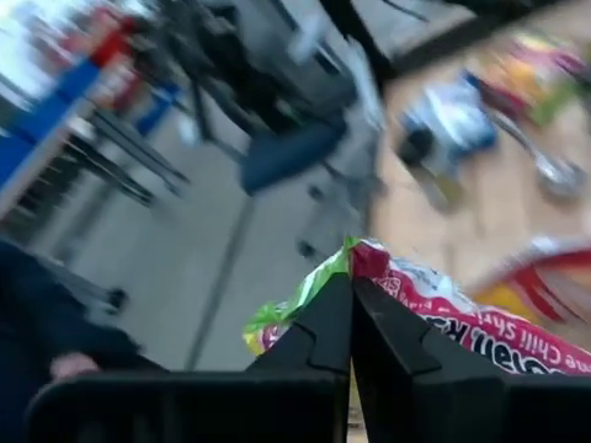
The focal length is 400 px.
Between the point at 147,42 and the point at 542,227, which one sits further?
the point at 147,42

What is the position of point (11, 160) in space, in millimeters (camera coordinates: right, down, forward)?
(-1697, -365, 2461)

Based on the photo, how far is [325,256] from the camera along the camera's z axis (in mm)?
1801

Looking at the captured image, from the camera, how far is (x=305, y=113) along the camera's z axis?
82.8 cm

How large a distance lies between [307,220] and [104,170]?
2170 mm

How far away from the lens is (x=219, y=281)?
2.241 m

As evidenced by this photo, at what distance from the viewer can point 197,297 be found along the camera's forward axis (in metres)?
2.285

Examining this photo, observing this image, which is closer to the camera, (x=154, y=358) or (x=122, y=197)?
(x=154, y=358)

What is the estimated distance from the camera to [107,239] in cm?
348.3

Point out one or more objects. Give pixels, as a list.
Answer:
- green-and-red packet (413, 302)

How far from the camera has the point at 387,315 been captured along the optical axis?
7.7cm

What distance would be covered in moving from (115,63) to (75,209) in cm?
120.2

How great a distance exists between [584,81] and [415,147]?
161 millimetres

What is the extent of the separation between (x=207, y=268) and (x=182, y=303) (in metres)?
0.240

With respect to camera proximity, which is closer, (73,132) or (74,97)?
(74,97)

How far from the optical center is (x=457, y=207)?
1.521ft

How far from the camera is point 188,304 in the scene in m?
2.284

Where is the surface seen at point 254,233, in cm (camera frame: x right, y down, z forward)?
(-23.4, 6.8, 232.9)
